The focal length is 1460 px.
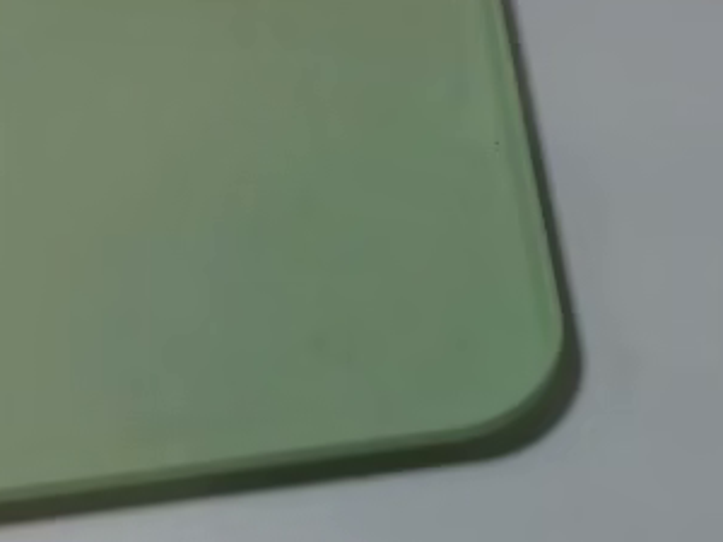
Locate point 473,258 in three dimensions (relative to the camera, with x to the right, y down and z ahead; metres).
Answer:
(0.033, -0.004, 0.430)

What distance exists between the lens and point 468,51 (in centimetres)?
47.9

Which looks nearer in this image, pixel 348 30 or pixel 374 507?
pixel 374 507

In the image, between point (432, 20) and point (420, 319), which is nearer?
point (420, 319)

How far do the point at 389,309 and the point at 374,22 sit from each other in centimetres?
11.4

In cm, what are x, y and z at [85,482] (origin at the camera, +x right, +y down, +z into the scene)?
(-7.3, 5.7, 40.0)

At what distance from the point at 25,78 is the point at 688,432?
0.241m

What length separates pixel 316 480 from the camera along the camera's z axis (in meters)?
0.397

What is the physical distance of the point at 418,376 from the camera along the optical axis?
16.08 inches

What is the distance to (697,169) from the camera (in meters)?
0.446

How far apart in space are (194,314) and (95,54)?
4.35 inches

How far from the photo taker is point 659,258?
42.8 cm

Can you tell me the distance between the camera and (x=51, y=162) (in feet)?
1.533

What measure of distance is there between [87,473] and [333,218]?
4.13 inches

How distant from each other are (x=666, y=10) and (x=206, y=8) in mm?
153

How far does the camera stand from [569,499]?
0.385m

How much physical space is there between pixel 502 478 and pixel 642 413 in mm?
43

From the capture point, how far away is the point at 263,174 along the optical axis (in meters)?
0.457

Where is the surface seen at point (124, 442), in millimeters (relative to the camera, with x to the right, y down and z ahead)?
(-64, 47, 405)

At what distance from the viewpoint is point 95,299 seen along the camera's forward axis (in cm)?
43.5

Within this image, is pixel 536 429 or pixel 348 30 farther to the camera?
pixel 348 30
